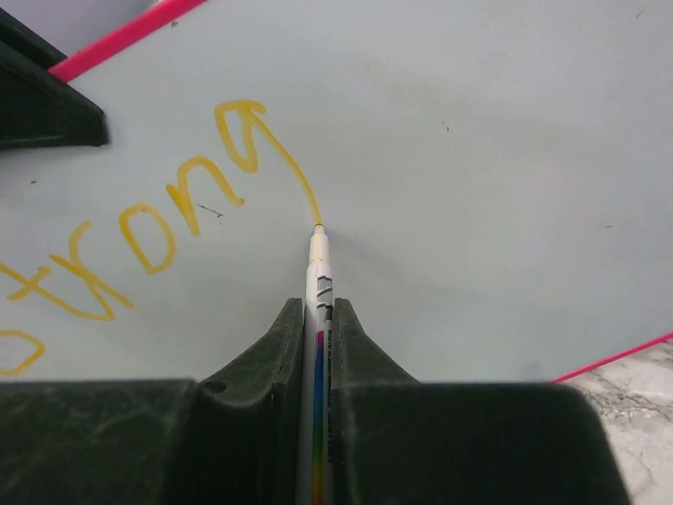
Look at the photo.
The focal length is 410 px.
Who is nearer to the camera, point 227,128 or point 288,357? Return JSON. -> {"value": "point 288,357"}
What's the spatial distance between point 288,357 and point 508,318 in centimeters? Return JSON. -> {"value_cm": 17.7}
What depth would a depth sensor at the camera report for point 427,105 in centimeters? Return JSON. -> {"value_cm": 15.6}
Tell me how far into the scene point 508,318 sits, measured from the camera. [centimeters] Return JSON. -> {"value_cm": 23.4}
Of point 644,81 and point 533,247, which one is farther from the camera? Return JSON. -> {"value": "point 533,247"}
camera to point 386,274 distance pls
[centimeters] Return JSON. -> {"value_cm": 20.1}
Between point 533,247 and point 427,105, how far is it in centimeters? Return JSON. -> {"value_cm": 9.7}
